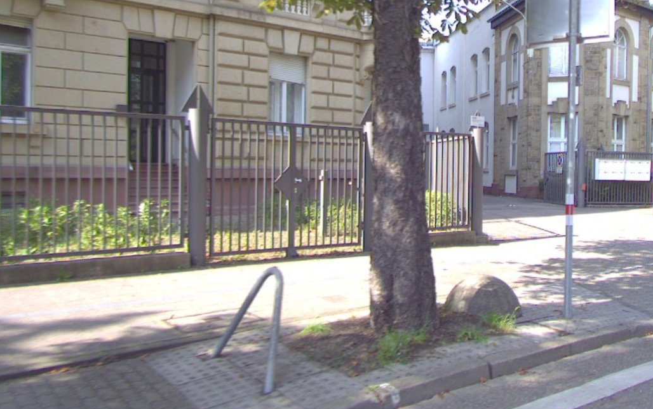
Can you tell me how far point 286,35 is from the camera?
620 inches

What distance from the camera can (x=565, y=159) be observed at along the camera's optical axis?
20903 millimetres

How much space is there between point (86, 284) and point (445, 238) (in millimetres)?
6045

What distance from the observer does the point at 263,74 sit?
15476mm

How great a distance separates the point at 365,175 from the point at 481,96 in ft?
51.0

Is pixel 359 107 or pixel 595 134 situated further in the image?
pixel 595 134

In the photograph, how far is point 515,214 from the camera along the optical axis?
16.8 meters

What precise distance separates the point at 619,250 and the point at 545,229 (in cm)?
277

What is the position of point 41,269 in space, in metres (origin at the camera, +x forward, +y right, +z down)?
(7.69, -3.23, 0.70)

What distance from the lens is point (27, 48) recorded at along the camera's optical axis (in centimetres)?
1317

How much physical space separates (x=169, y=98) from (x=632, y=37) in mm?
19018

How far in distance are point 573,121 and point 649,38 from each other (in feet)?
16.7

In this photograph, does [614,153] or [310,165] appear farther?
[614,153]

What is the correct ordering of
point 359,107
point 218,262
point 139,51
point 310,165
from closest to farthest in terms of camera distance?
1. point 218,262
2. point 310,165
3. point 139,51
4. point 359,107

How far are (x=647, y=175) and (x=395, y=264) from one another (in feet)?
48.5

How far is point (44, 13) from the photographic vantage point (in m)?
13.1

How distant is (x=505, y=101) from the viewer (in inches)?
1082

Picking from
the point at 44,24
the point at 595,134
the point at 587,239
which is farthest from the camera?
the point at 595,134

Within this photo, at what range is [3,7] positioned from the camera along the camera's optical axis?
498 inches

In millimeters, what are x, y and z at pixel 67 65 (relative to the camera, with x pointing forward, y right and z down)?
(13348, -5200, -2725)

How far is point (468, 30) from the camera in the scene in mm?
5652

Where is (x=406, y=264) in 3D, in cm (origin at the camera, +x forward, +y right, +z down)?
(910, 116, 83)
